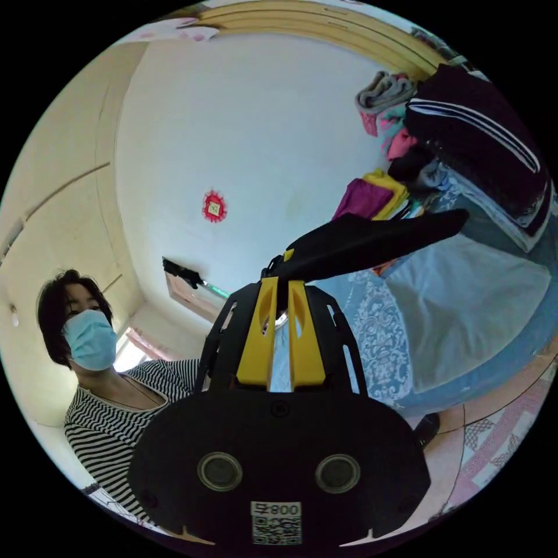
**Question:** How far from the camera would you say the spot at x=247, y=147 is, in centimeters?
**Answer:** The spot at x=247, y=147 sits about 88.2 centimeters away.

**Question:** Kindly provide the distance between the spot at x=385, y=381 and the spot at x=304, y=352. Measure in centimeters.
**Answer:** approx 57.2 centimeters

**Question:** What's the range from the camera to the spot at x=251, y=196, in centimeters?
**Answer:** Looks like 115.2 centimeters.

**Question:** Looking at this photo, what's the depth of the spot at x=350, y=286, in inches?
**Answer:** Close to 38.2 inches.

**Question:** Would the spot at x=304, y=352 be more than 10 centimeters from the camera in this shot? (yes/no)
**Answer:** no

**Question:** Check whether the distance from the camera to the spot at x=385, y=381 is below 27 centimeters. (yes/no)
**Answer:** no

